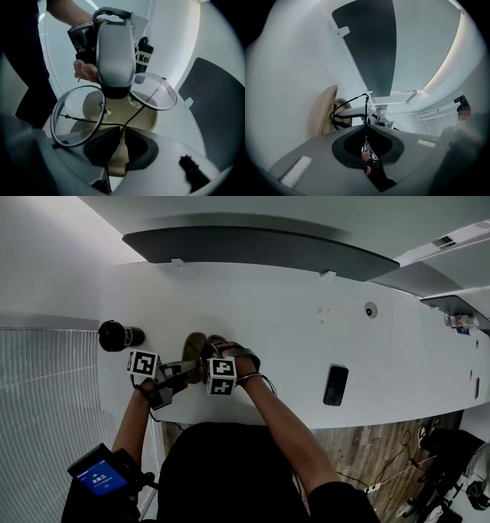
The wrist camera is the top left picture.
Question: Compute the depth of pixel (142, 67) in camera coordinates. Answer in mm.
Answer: 225 millimeters

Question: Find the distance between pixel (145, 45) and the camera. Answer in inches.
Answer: 6.5 inches

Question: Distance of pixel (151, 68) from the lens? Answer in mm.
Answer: 436 millimeters

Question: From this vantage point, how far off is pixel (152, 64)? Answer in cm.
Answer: 41.5 centimeters

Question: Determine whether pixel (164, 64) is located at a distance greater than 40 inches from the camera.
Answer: No

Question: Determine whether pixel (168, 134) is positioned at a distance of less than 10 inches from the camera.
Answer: Yes

